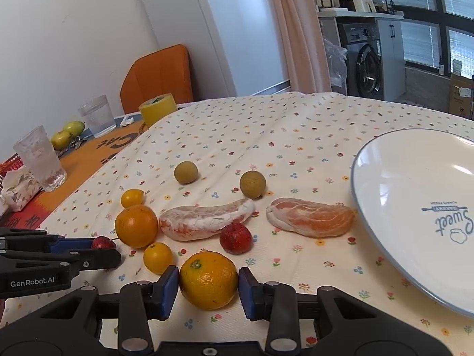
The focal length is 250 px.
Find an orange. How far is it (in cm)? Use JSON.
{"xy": [209, 278], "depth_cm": 13.1}
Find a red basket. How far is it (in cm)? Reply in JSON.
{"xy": [15, 162], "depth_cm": 51.3}
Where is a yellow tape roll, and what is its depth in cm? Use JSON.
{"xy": [158, 107], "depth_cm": 49.2}
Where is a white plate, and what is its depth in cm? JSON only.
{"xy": [412, 179], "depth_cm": 17.9}
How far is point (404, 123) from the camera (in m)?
0.266
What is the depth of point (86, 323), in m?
0.065
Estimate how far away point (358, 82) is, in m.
1.276
